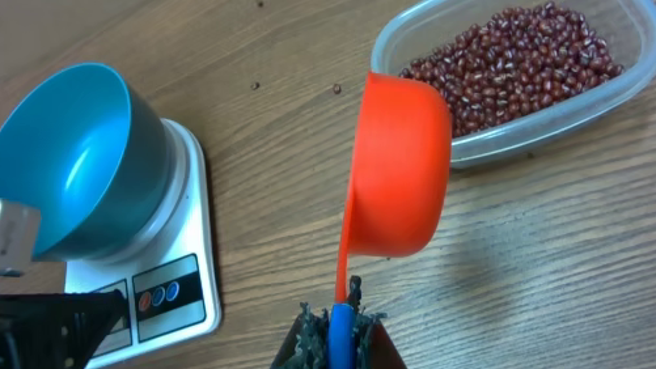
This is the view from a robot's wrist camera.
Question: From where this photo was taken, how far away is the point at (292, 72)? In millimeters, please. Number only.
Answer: 412

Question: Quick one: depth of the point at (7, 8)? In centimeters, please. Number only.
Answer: 54.7

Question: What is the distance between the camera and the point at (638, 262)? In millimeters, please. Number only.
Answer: 243

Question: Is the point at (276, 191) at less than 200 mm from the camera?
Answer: No.

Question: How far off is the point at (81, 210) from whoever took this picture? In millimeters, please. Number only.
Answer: 408

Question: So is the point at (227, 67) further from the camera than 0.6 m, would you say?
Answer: No.

